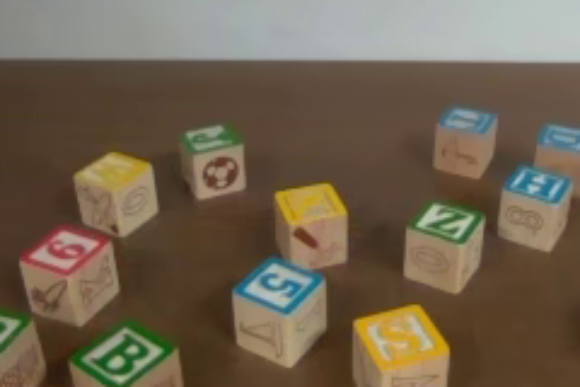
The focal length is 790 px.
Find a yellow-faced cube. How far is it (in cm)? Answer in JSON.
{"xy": [117, 194], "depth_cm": 41.0}
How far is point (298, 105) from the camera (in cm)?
56.2
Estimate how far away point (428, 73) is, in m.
0.61
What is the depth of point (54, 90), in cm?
57.6
